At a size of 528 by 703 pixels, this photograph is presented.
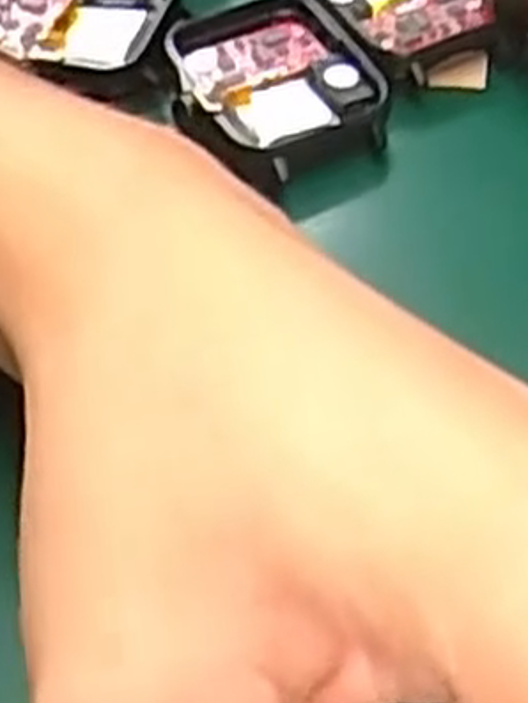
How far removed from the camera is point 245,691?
14.2 centimetres

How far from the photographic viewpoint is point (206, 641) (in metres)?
0.142

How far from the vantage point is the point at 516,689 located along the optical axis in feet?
0.427

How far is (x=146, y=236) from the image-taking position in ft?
0.585

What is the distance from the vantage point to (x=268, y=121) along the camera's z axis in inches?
10.51

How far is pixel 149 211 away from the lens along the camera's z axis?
7.17 inches

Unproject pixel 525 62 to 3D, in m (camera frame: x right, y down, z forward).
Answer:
(0.057, -0.063, 0.282)

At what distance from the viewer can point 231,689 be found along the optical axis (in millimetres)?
141

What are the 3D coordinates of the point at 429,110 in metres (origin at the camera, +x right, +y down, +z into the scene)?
(0.036, -0.052, 0.281)

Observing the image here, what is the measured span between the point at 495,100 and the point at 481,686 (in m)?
0.179

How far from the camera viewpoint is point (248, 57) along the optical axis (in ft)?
0.915

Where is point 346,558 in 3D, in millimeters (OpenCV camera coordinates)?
(9, 23, 142)

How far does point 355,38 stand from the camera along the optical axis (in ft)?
0.928
